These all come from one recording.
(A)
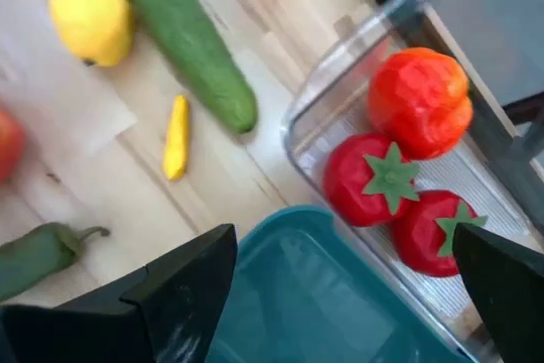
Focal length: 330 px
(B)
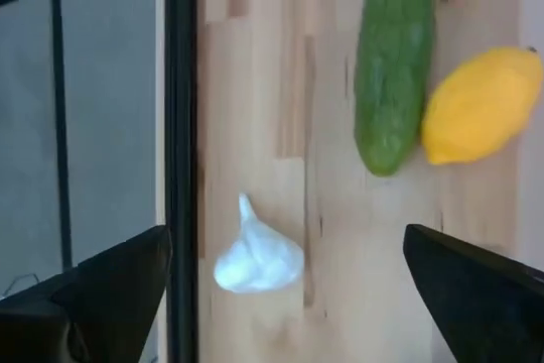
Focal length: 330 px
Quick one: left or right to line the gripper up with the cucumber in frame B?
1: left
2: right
2
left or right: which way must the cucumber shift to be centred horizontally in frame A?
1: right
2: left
1
